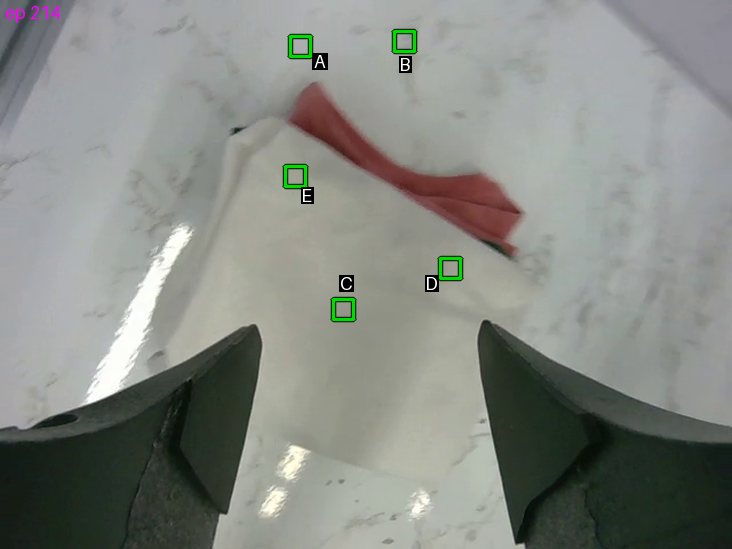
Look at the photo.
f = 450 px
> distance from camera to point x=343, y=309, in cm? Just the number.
32.3
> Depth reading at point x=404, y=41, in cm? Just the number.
37.3
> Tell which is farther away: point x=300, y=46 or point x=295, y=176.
point x=300, y=46
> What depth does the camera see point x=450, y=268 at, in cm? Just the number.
34.4
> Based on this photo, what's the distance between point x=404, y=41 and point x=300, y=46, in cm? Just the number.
8.8
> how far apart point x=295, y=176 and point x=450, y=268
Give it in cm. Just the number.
13.5
